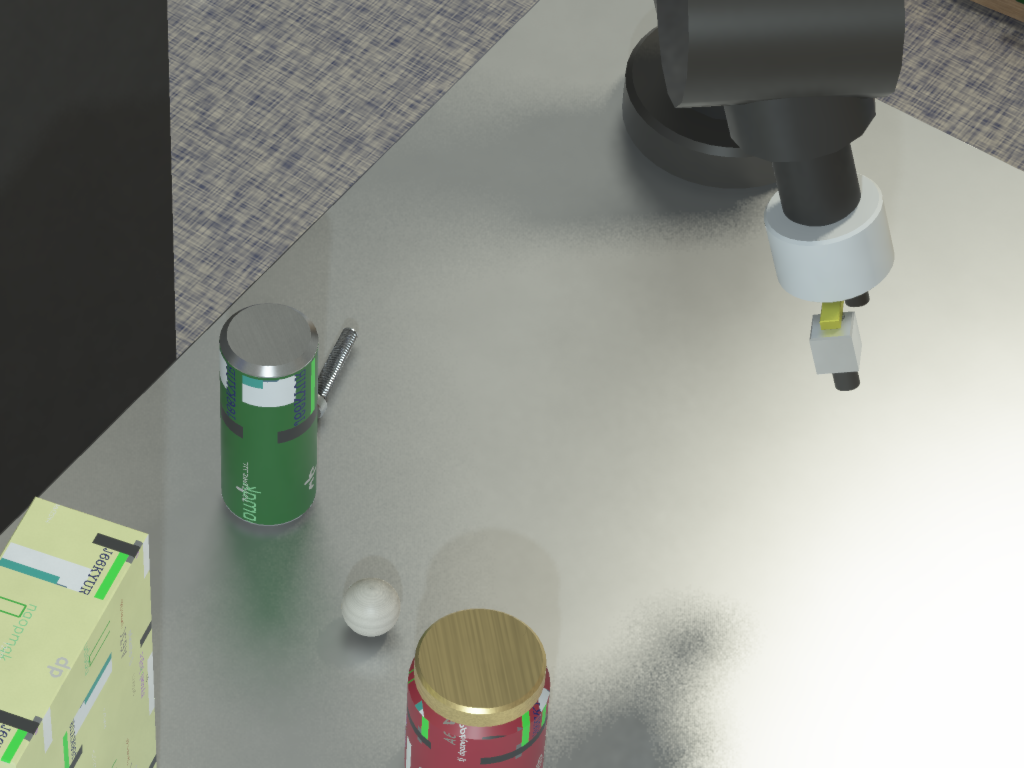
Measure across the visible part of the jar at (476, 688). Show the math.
Actual size ≈ 7.3 cm
Endpoints: (407, 688), (549, 688)
Size in the image = 549 − 407 = 142 px
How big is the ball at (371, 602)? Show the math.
Actual size ≈ 3.1 cm
Endpoints: (371, 578), (371, 635)
Size in the image = 635 − 578 = 57 px
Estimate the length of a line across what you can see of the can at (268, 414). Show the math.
Actual size ≈ 5.2 cm
Endpoints: (220, 414), (317, 414)
Size in the image = 317 − 220 = 97 px
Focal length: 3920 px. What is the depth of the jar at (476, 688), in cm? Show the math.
Depth = focal length × actual size / size in the image = 3920 × 7.3 / 142 = 201.5 cm
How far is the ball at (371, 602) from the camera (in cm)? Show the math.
Depth = focal length × actual size / size in the image = 3920 × 3.1 / 57 = 213.2 cm
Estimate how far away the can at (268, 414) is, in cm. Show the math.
Depth = focal length × actual size / size in the image = 3920 × 5.2 / 97 = 210.1 cm
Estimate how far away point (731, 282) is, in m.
2.318
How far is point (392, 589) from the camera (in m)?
2.121
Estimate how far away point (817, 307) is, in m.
2.308
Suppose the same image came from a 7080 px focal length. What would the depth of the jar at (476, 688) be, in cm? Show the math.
Depth = focal length × actual size / size in the image = 7080 × 7.3 / 142 = 364.0 cm
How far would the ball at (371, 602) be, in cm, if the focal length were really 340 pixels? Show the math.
Depth = focal length × actual size / size in the image = 340 × 3.1 / 57 = 18.5 cm
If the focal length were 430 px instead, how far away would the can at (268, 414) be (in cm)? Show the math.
Depth = focal length × actual size / size in the image = 430 × 5.2 / 97 = 23.1 cm
